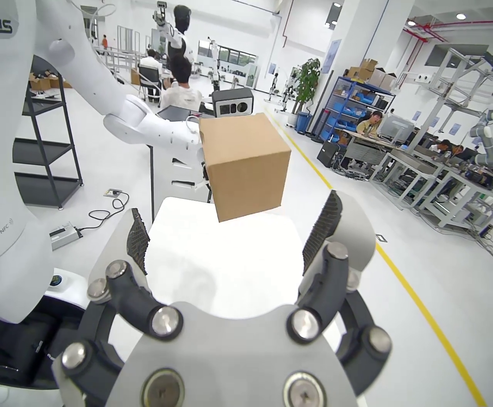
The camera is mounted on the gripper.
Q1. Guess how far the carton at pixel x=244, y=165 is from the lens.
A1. approx. 177 mm

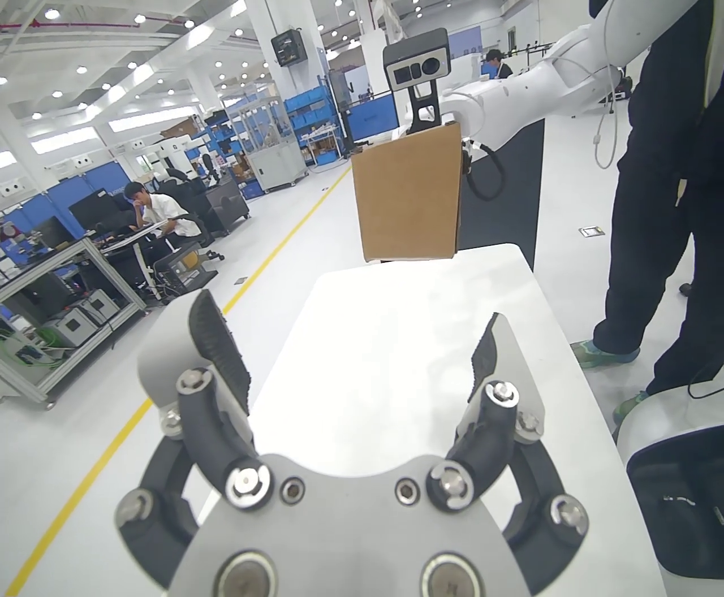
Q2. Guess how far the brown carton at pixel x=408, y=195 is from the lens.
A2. approx. 201 mm

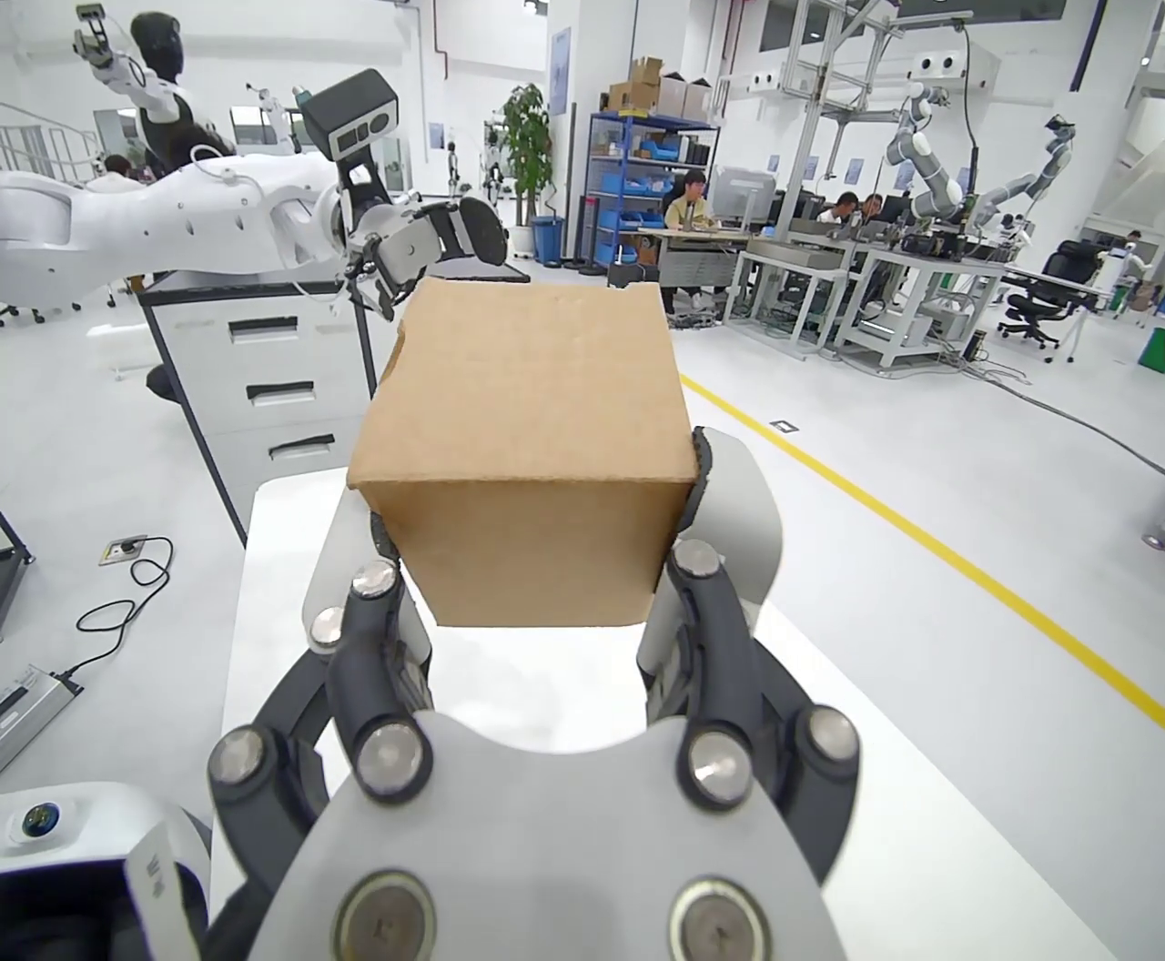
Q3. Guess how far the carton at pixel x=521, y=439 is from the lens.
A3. approx. 101 mm

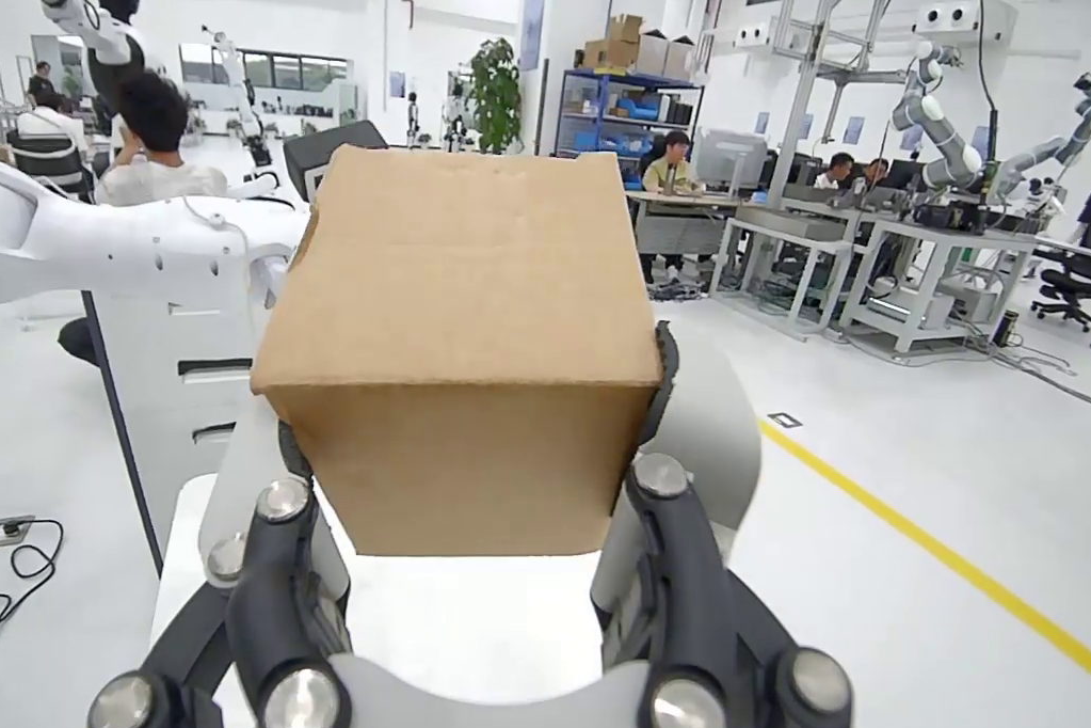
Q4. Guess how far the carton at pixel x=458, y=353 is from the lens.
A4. approx. 99 mm

